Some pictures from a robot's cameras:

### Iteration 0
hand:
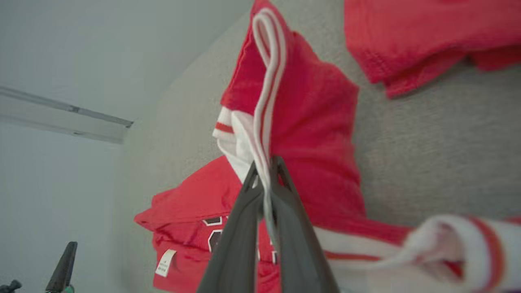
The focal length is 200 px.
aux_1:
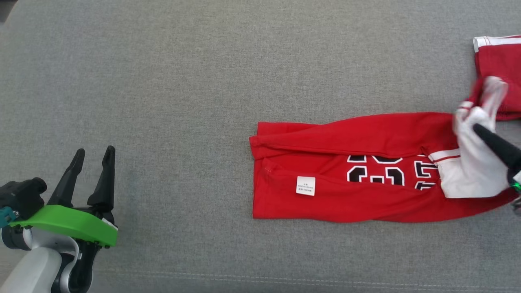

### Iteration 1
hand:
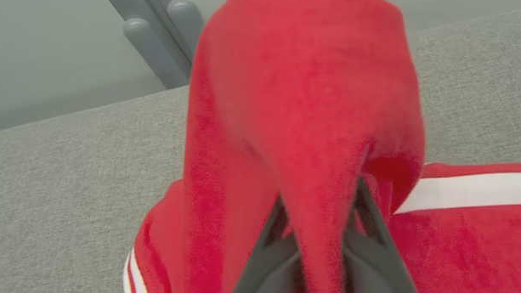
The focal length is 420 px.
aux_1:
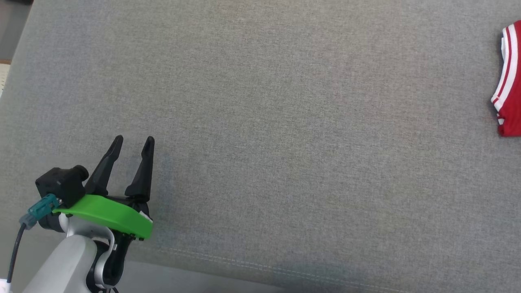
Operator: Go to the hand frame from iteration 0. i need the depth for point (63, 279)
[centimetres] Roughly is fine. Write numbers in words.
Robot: Thirty-six centimetres
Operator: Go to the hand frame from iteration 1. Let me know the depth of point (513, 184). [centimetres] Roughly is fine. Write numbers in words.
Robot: Nineteen centimetres
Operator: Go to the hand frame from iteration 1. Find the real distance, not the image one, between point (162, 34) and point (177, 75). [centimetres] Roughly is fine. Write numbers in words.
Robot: Seven centimetres
